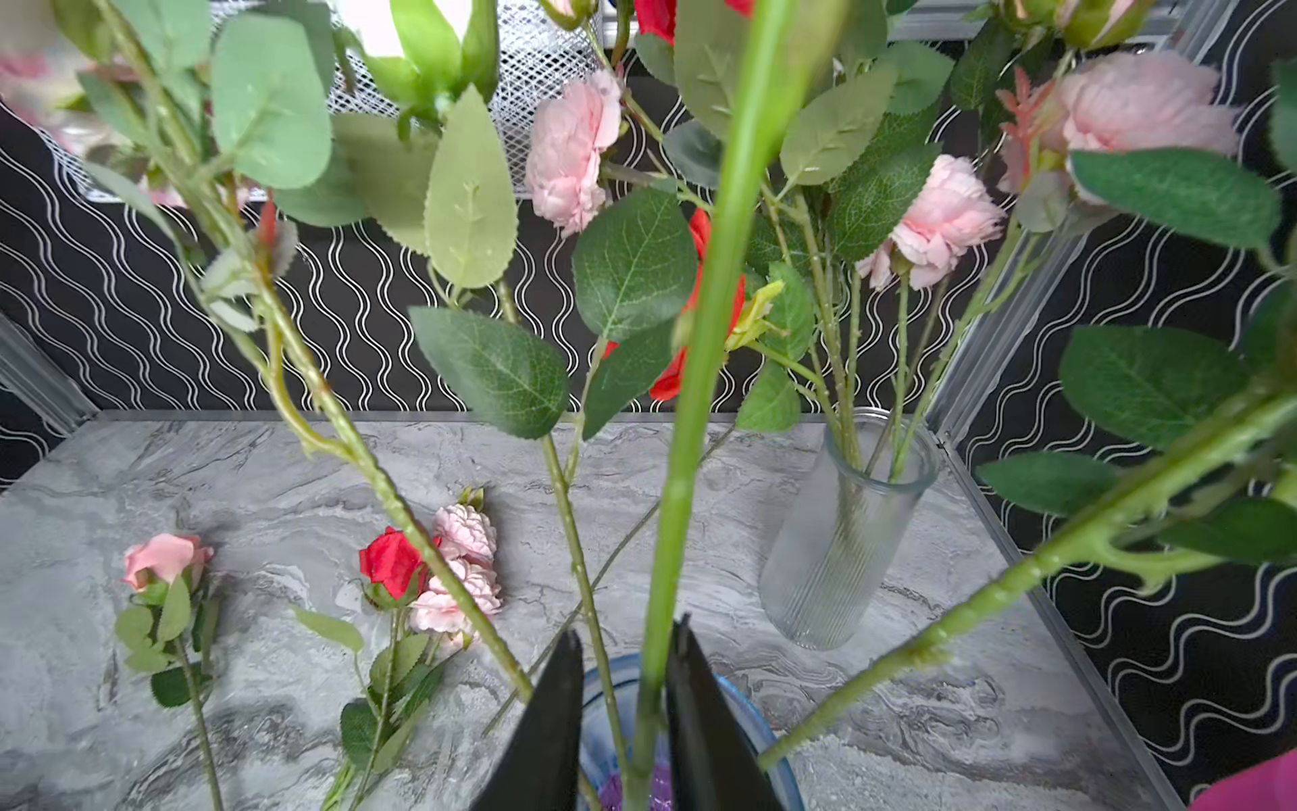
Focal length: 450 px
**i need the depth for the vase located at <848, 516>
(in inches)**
11.7

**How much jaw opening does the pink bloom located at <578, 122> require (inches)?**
1.3

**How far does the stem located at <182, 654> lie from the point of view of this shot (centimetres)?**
37.8

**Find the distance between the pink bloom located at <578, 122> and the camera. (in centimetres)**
21.1

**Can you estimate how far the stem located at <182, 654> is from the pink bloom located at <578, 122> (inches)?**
19.8

